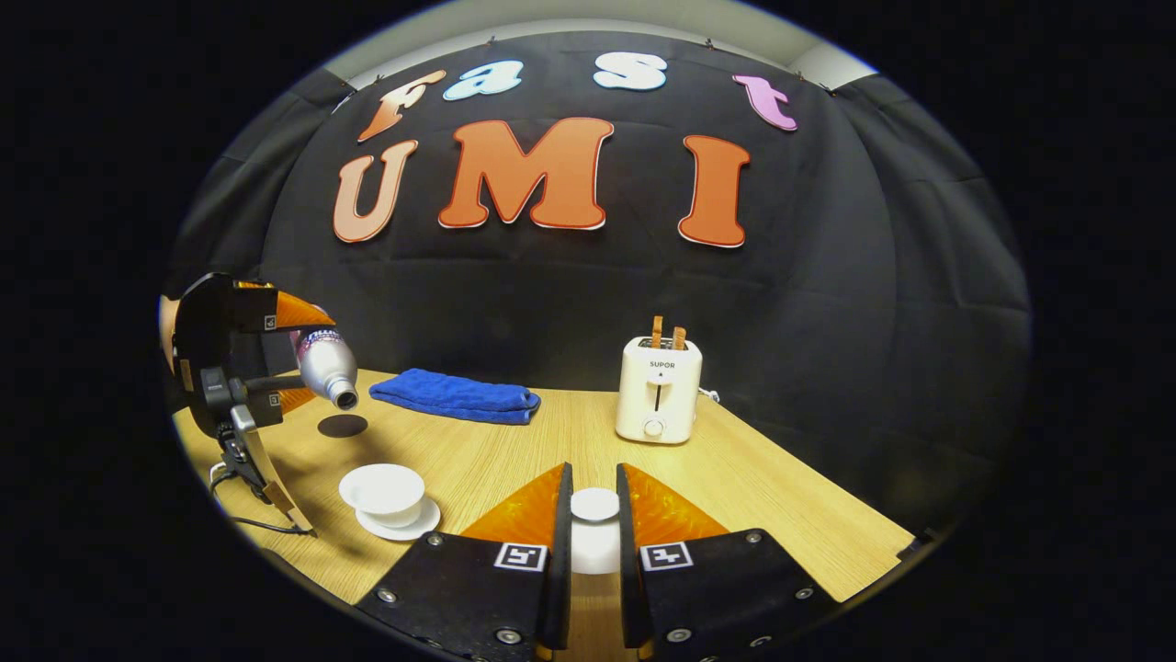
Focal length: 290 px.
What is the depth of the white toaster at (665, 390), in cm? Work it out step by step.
Actual size ≈ 12.5 cm
Edge pixels: (619, 386), (698, 394)
Apparent size = √((698 − 619)² + (394 − 386)²) = 79 px
Depth = focal length × actual size / apparent size = 290 × 12.5 / 79 = 45.9 cm
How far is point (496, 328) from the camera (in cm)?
66.3
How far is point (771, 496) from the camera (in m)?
0.267
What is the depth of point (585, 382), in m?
0.705
